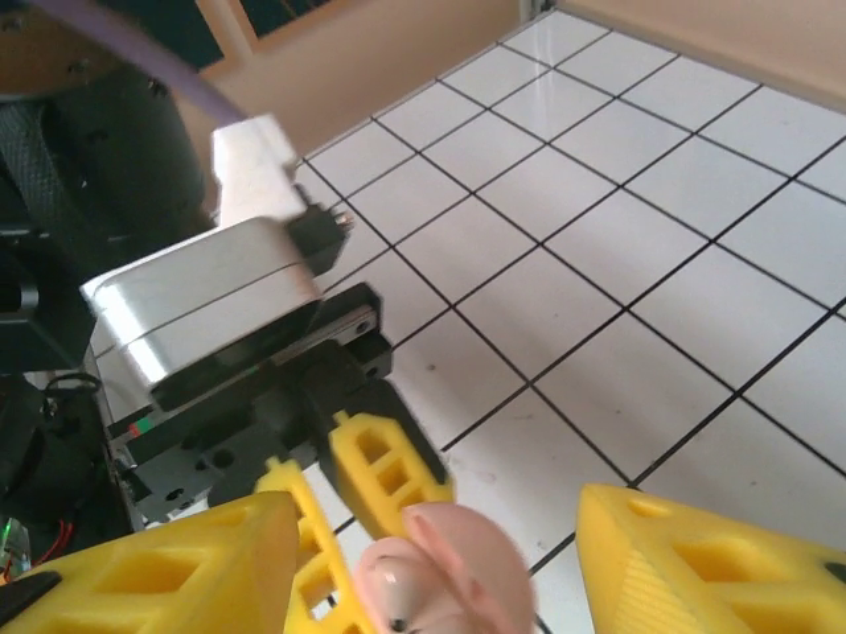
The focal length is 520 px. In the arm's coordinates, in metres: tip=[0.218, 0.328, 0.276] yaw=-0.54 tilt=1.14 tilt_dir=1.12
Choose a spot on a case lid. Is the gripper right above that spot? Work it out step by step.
Case lid: pixel (476, 562)
Where the gripper would land: (471, 576)
Error right in the picture ≈ 0.002 m
Error up in the picture ≈ 0.003 m
Picture right, in the arm's axes = (cos(yaw), sin(yaw)) = (cos(-0.54), sin(-0.54)) = (0.858, -0.514)
Picture up, in the arm's axes = (-sin(yaw), cos(yaw)) = (0.514, 0.858)
Move = error right × picture right + error up × picture up = 0.002 × (0.858, -0.514) + 0.003 × (0.514, 0.858) = (0.003, 0.002) m
New position = tip + move = (0.218, 0.328) + (0.003, 0.002) = (0.221, 0.330) m
Length of the move = √(0.003² + 0.002²) = 0.004 m
Lined up (within 0.02 m)? 0.004 < 0.02, so yes
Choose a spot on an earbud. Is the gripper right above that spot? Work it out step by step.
Earbud: pixel (393, 587)
Where the gripper would land: (471, 576)
Error right in the picture ≈ -0.021 m
Error up in the picture ≈ -0.001 m
Picture right, in the arm's axes = (cos(yaw), sin(yaw)) = (cos(-0.54), sin(-0.54)) = (0.858, -0.514)
Picture up, in the arm's axes = (-sin(yaw), cos(yaw)) = (0.514, 0.858)
Move = error right × picture right + error up × picture up = -0.021 × (0.858, -0.514) + (-0.001) × (0.514, 0.858) = (-0.019, 0.010) m
New position = tip + move = (0.218, 0.328) + (-0.019, 0.010) = (0.199, 0.338) m
Length of the move = √((-0.019)² + 0.010²) = 0.021 m
Lined up (within 0.02 m)? 0.021 ≥ 0.02, so no
